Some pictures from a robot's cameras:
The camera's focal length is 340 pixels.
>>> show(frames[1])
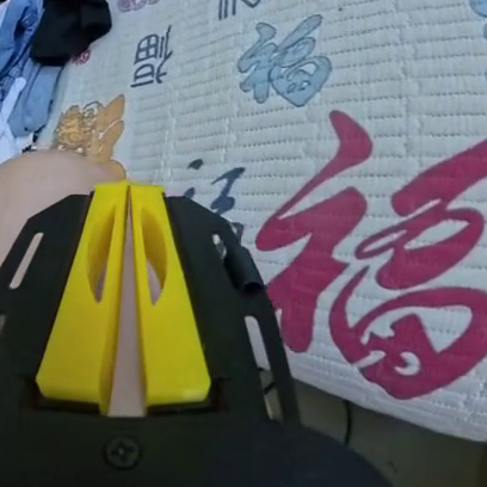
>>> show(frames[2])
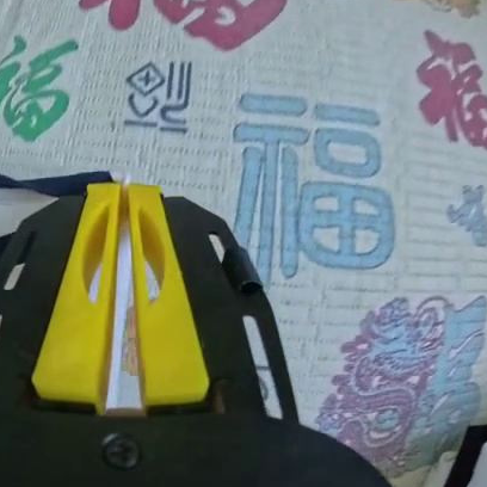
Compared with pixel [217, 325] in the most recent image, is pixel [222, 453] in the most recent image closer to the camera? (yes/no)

yes

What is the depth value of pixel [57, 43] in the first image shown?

That's 369mm.

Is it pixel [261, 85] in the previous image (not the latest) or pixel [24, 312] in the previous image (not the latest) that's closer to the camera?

Closer: pixel [24, 312] in the previous image (not the latest)

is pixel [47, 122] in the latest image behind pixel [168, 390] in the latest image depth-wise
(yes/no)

yes

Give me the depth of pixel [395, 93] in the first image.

Close to 208mm.

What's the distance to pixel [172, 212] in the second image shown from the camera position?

100mm, roughly.

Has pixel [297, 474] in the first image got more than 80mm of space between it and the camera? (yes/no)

no

